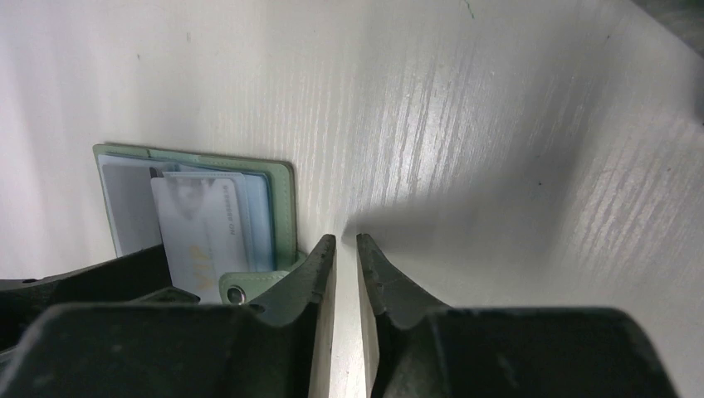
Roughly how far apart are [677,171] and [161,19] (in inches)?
8.53

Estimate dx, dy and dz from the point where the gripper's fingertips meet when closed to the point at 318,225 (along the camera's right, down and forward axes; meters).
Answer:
(-0.013, -0.006, 0.012)

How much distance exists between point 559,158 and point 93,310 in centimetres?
11.9

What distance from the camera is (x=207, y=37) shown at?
0.546ft

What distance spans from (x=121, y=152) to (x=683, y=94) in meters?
0.262

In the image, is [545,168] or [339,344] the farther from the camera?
[339,344]

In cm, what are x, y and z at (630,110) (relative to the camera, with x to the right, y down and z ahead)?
(7.7, -2.5, 9.8)

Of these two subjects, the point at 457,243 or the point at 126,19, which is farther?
the point at 126,19

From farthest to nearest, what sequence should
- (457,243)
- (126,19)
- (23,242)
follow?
(23,242)
(126,19)
(457,243)

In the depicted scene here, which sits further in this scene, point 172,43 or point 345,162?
point 172,43

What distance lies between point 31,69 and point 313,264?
0.283m

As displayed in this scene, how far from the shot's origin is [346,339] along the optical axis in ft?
0.557

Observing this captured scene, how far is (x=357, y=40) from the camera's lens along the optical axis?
0.131 m

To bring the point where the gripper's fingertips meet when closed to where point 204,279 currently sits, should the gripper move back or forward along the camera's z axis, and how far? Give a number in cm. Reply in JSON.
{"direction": "forward", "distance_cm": 4.5}

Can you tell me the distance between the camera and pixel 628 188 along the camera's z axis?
102 mm

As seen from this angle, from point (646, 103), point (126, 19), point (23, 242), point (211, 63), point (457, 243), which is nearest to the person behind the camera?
point (646, 103)

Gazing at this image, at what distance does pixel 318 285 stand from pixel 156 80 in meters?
0.164

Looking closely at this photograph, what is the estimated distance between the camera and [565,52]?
0.334 ft

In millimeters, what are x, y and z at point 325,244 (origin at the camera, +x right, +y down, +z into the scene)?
(-9, 16, 127)

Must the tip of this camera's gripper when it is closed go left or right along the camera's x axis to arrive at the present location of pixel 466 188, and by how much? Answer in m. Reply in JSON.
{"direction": "right", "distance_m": 0.042}

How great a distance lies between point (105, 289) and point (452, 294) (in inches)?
6.97

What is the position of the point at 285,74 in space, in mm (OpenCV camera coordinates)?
(-27, -53, 150)

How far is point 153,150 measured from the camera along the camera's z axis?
20.6 centimetres

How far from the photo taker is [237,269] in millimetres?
183

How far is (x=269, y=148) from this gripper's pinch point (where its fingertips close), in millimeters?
56

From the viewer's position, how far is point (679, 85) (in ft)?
0.302

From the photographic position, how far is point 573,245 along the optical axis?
0.113m
